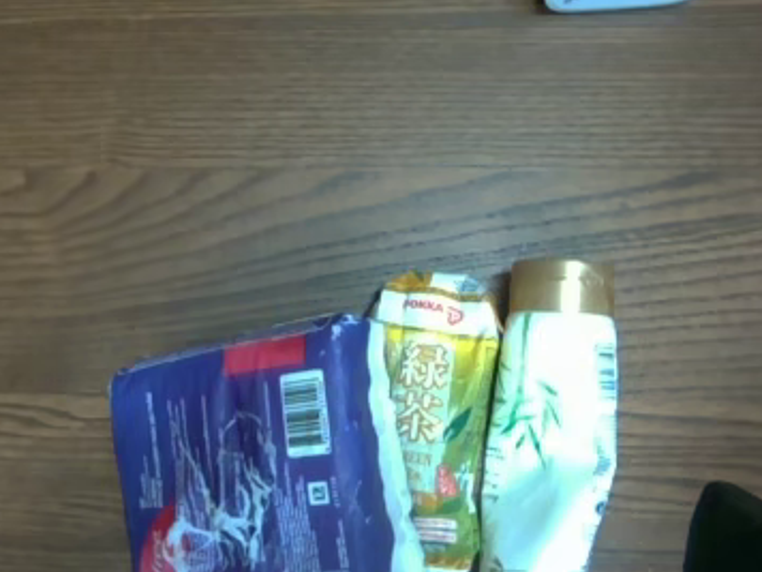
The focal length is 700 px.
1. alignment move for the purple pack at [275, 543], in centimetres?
left 1.3 centimeters, down 13.9 centimeters
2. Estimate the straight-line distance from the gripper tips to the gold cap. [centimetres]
25.3 centimeters
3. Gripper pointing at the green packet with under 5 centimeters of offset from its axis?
no
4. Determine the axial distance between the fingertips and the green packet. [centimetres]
21.8 centimeters
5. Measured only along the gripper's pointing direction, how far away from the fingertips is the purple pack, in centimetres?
12.5 centimeters
